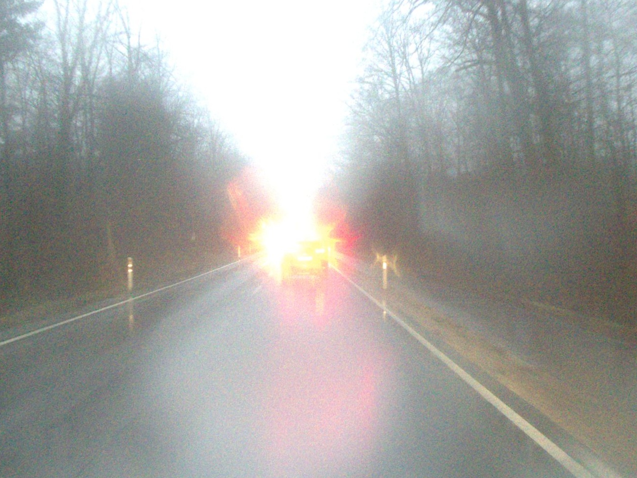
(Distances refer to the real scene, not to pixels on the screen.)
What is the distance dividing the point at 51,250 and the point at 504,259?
21.0 m

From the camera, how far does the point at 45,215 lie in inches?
1389

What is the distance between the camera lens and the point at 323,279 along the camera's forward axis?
2958 cm

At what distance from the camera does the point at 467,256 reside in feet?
150

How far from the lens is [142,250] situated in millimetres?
26788

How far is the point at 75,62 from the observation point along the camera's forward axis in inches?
1674

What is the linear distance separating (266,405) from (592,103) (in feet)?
64.3

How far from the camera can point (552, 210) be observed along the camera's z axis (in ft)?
113

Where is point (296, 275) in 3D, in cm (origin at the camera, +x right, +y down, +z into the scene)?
(-80, 125, 2949)

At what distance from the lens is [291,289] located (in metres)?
29.5

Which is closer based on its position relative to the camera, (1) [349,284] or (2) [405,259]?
(2) [405,259]

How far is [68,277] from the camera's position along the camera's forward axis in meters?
37.6

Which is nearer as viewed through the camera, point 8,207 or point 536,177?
point 8,207

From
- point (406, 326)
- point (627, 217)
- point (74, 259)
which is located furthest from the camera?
point (74, 259)

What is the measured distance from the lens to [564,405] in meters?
7.92

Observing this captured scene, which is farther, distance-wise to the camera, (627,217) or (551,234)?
(551,234)

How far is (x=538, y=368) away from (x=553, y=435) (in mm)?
4241

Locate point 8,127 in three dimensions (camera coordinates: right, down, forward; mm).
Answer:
(-11732, -4024, 30927)

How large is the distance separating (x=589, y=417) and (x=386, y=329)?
19709mm

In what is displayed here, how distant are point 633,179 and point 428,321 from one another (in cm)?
1024

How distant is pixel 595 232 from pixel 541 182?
390 inches

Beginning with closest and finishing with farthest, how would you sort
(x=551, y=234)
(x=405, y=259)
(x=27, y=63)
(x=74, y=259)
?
(x=405, y=259), (x=27, y=63), (x=551, y=234), (x=74, y=259)

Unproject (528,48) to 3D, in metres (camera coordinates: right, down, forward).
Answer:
(5.59, -4.84, 21.65)
